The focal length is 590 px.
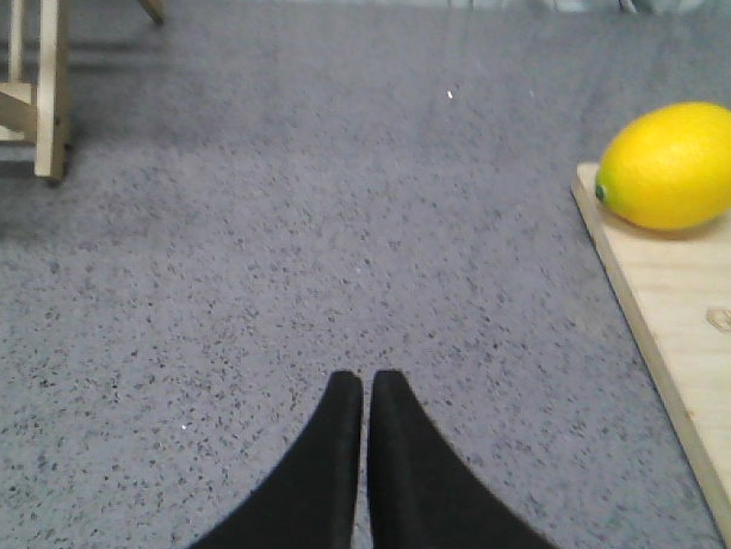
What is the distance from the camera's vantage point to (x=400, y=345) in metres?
0.304

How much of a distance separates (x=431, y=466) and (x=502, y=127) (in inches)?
16.71

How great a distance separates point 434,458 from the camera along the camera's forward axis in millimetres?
81

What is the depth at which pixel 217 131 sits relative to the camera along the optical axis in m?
0.451

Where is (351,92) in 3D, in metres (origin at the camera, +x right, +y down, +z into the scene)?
(-0.012, -0.157, 0.502)

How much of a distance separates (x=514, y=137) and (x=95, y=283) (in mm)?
313

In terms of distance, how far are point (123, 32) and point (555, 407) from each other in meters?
0.536

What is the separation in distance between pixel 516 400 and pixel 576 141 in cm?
25.3

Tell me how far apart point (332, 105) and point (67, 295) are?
0.848 ft

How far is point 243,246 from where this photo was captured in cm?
35.5

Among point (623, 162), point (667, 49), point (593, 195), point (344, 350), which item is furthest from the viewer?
point (667, 49)

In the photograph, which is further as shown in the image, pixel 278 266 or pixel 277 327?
pixel 278 266

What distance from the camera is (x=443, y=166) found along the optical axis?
16.65 inches

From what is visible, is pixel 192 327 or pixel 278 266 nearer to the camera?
pixel 192 327

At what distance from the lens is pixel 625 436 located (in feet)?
0.881

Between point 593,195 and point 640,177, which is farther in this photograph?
point 593,195

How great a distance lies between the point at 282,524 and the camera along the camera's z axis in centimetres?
6.6

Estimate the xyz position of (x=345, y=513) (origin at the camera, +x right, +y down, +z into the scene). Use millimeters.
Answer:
(-3, 31, 78)

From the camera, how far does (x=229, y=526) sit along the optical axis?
6.5 centimetres

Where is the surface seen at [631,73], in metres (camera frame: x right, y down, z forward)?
(0.247, -0.187, 0.541)

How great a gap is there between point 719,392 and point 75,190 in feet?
1.269

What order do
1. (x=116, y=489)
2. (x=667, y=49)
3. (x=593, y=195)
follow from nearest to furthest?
(x=116, y=489) < (x=593, y=195) < (x=667, y=49)

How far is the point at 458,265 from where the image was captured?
1.140 ft
